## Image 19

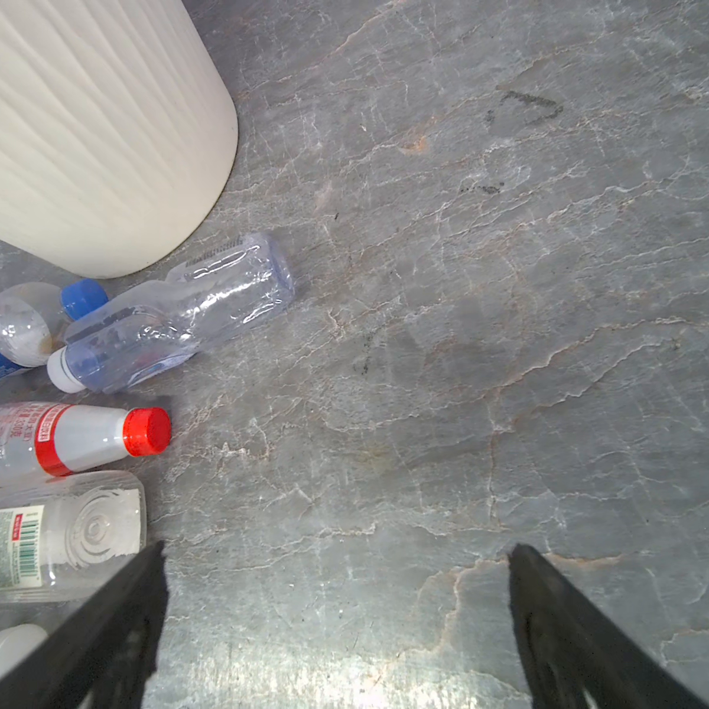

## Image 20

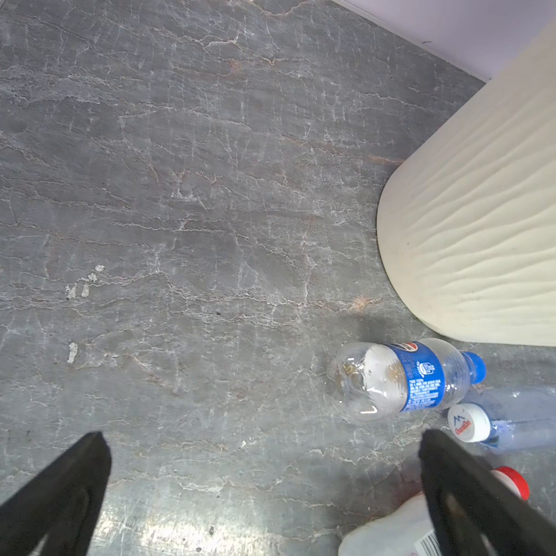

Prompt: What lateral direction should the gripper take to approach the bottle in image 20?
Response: Right.

